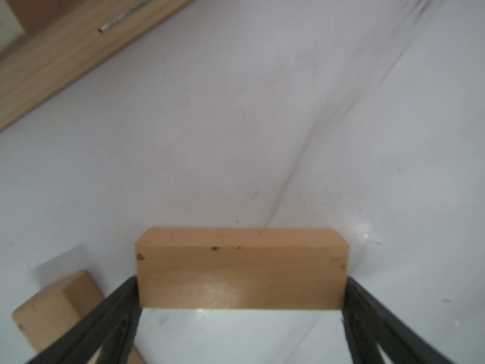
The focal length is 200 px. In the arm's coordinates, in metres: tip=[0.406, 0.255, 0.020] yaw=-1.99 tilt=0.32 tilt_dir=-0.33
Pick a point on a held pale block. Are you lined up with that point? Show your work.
Held pale block: at (240, 268)
Where the gripper would land: (239, 290)
Offset right in the picture ≈ 0.000 m
Offset up in the picture ≈ 0.019 m
Picture right, in the arm's axes = (cos(yaw), sin(yaw)) = (cos(-1.99), sin(-1.99)) = (-0.407, -0.913)
Picture up, in the arm's axes = (-sin(yaw), cos(yaw)) = (0.913, -0.407)
Move = offset right * picture right + offset up * picture up = 0.000 * (-0.407, -0.913) + 0.019 * (0.913, -0.407) = (0.017, -0.008) m
New position = tip + move = (0.406, 0.255) + (0.017, -0.008) = (0.423, 0.247) m
Length of the move = sqrt(0.017^2 + (-0.008)^2) = 0.019 m
Lined up (within 0.02 m)? 0.019 < 0.02, so yes
